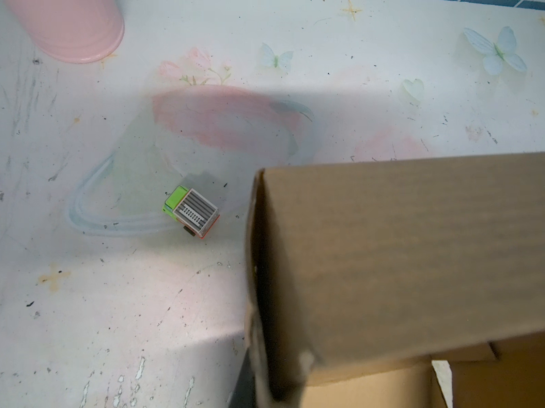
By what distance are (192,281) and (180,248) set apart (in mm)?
32

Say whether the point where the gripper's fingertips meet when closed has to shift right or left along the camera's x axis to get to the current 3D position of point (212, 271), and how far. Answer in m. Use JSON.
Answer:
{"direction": "left", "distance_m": 0.053}

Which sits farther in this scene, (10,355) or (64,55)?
(64,55)

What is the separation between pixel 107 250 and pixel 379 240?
23.4cm

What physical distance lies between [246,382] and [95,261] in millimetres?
202

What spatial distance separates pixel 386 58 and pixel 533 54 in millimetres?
281

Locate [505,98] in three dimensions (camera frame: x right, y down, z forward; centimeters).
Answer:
(35.3, -14.9, 38.4)

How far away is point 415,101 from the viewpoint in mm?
340

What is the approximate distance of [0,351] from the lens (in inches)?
6.52

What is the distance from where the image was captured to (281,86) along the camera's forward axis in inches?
11.66

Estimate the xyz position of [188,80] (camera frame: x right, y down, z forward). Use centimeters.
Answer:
(-9.7, -13.1, 26.9)

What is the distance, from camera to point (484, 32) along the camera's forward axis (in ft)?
1.354

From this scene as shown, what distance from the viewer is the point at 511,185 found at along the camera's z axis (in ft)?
0.248

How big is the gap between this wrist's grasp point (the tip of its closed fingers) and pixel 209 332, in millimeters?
137

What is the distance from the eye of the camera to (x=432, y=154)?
12.71 inches

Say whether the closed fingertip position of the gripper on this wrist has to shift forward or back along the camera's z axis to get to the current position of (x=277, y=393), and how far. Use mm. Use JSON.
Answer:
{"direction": "back", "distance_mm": 25}

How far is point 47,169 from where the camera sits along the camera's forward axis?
21.0 centimetres

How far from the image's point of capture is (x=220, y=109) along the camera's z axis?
0.880ft

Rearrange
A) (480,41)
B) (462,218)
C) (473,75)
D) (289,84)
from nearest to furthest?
(462,218) < (289,84) < (473,75) < (480,41)

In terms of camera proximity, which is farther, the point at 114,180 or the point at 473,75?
the point at 473,75

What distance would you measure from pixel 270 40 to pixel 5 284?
36.6 cm

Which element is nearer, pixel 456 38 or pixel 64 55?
pixel 64 55

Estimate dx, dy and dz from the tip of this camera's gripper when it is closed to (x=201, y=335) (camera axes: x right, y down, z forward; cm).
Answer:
(-6.1, 5.6, 11.2)

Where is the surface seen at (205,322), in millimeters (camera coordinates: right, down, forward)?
(-63, 104, 205)

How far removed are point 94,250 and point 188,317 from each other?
0.345 ft

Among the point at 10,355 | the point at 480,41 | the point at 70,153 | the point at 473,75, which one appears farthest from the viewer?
the point at 480,41

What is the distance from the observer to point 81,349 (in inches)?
7.02
